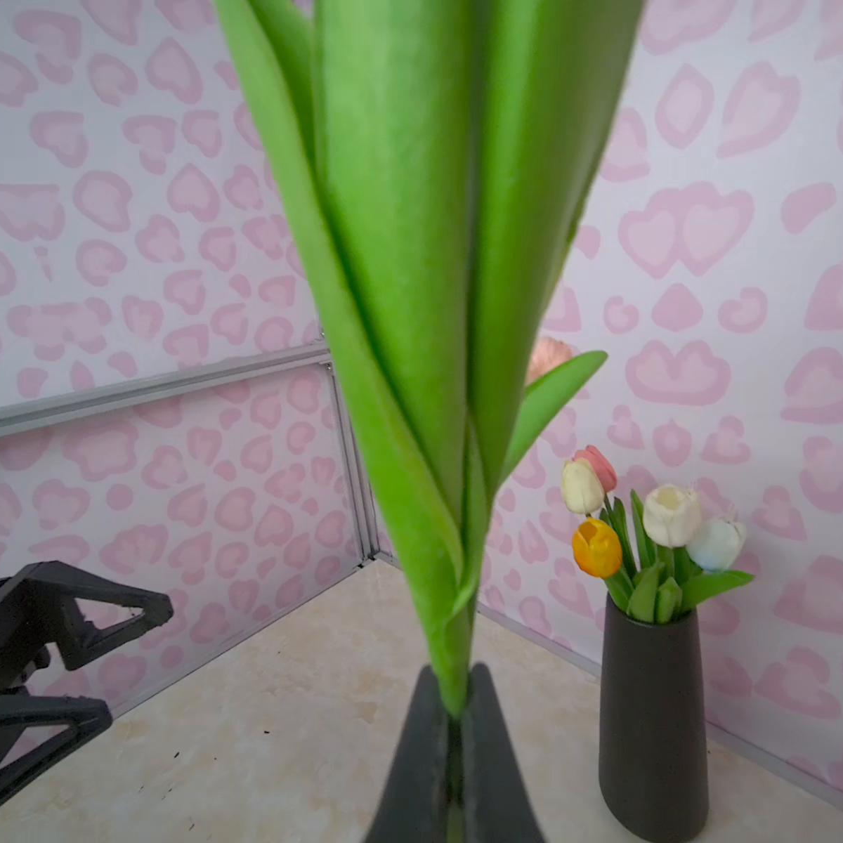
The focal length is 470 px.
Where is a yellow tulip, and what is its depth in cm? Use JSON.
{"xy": [596, 546], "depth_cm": 32.6}
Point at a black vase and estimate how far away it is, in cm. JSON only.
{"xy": [652, 721], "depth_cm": 39.4}
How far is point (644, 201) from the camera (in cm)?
46.6
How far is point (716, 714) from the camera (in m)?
0.540
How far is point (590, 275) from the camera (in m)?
0.523
